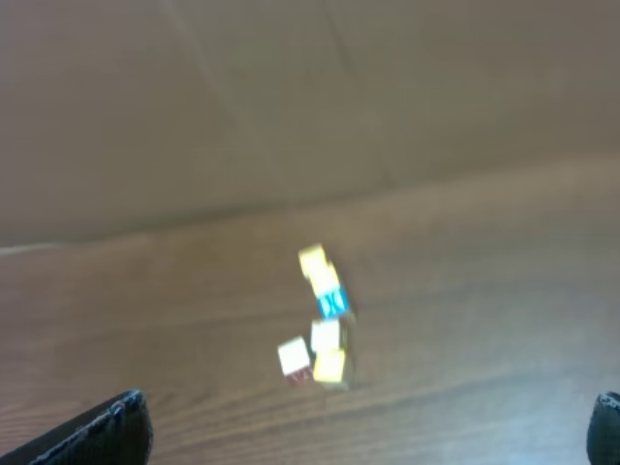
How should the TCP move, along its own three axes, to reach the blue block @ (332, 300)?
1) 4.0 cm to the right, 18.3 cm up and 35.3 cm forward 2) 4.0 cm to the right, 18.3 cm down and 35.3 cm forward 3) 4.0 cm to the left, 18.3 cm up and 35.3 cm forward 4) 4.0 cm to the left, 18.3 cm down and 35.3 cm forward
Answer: 4
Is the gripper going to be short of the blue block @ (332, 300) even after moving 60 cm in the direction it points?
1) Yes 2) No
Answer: 2
